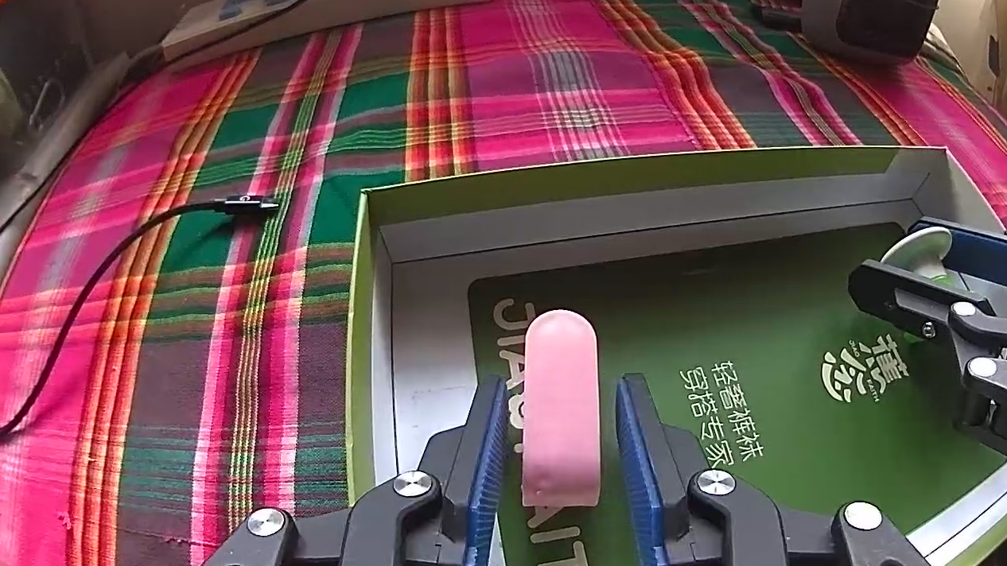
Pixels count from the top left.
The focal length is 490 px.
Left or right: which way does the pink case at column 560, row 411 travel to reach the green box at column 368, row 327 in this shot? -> left
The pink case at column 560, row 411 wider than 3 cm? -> Nope
